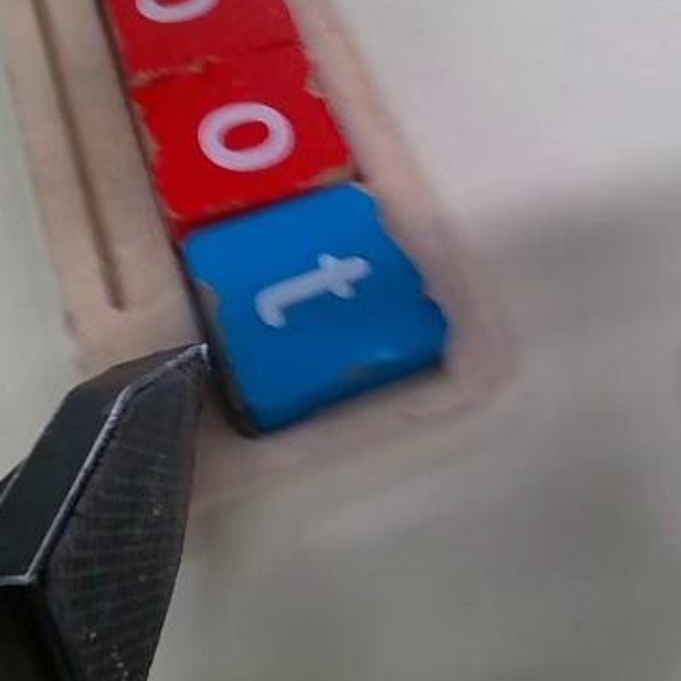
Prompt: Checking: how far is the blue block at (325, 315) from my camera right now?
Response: approximately 10.4 cm

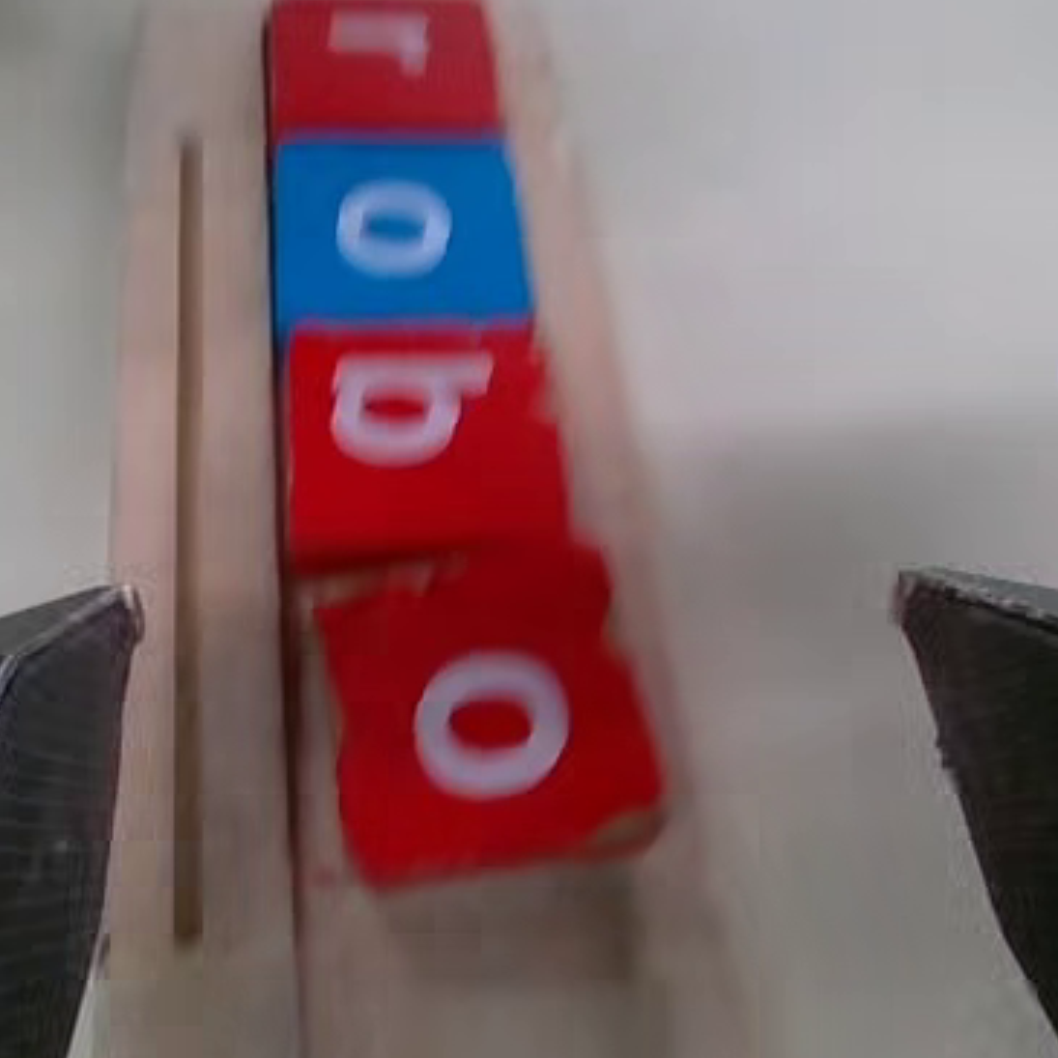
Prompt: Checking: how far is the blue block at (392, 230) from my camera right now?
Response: approximately 14.5 cm

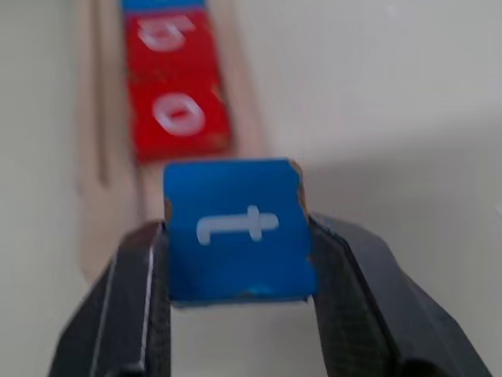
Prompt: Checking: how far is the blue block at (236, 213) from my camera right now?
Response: approximately 9.6 cm

